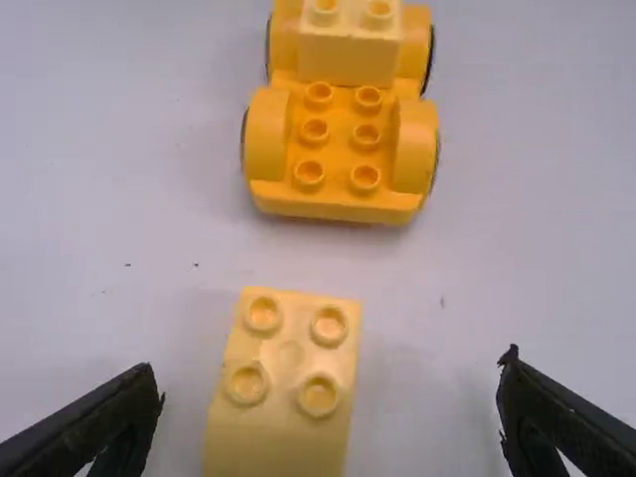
To aim at the yellow block at (279, 414), where should the TCP go, across and up or down? (in cm)
Answer:
1.1 cm left, then 0.1 cm down.
